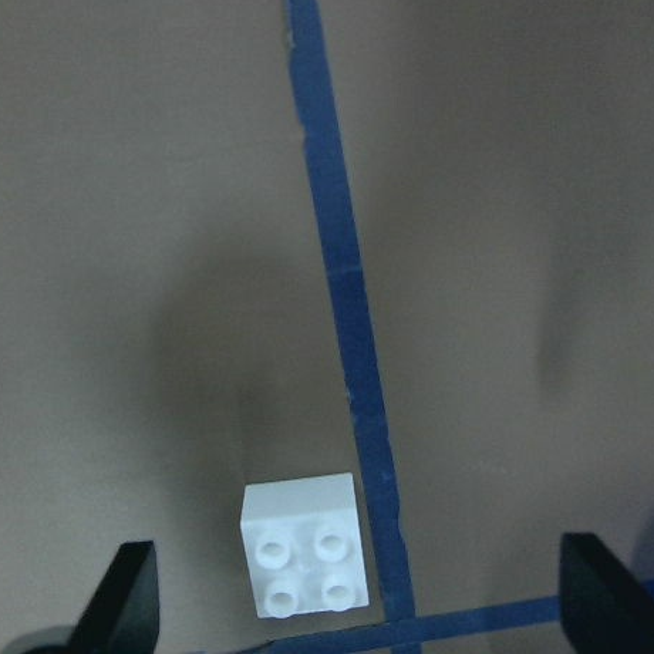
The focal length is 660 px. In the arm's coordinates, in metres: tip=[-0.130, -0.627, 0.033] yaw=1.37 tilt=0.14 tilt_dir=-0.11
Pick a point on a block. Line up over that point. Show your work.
Block: at (300, 525)
Spot straight below the gripper: (346, 503)
Offset right in the picture ~ -0.012 m
Offset up in the picture ~ -0.005 m
Picture right, in the arm's axes = (cos(yaw), sin(yaw)) = (cos(1.37), sin(1.37)) = (0.199, 0.980)
Picture up, in the arm's axes = (-sin(yaw), cos(yaw)) = (-0.980, 0.199)
Move = offset right * picture right + offset up * picture up = -0.012 * (0.199, 0.980) + (-0.005) * (-0.980, 0.199) = (0.003, -0.013) m
Target = tip + move = (-0.130, -0.627) + (0.003, -0.013) = (-0.127, -0.640) m
Distance to move = sqrt(0.003**2 + (-0.013)**2) = 0.013 m
Lined up already (within 0.02 m)? 0.013 < 0.02, so yes
